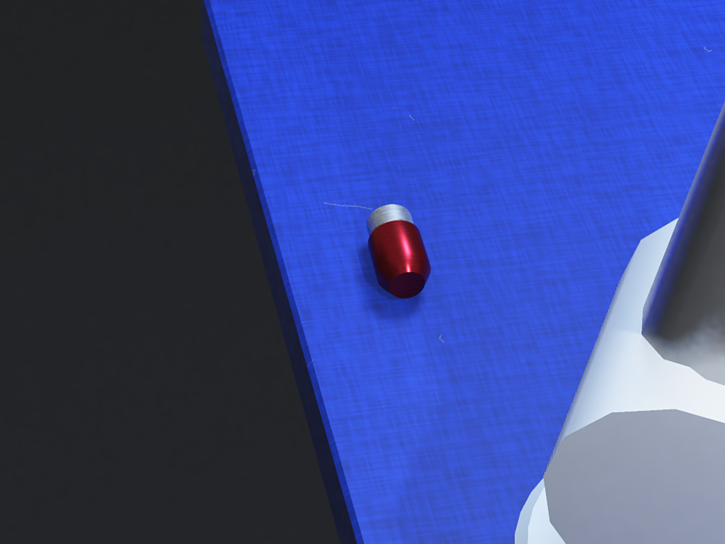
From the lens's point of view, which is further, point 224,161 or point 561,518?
point 224,161

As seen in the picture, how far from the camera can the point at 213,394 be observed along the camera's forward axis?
1941mm

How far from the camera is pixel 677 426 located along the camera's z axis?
611 mm

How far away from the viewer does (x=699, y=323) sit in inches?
24.01

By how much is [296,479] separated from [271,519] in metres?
0.051

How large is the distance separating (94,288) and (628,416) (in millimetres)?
1457

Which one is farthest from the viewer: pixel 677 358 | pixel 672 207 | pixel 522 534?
pixel 672 207

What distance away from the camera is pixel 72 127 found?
2.210 m

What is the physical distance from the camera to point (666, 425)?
0.612m

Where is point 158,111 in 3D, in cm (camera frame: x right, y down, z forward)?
(-20.8, -16.4, 223.5)

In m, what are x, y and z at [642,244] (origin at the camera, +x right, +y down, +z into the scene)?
(0.089, -0.009, 0.690)

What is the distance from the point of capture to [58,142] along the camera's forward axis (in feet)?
7.189

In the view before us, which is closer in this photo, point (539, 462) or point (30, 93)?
point (539, 462)

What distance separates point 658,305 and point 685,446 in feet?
0.138

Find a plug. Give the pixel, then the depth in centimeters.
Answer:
(397, 251), 83.3 centimeters

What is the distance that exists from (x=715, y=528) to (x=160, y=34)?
176.1cm

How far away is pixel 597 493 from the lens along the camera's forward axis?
639 mm

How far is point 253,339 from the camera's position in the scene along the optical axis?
6.546 ft
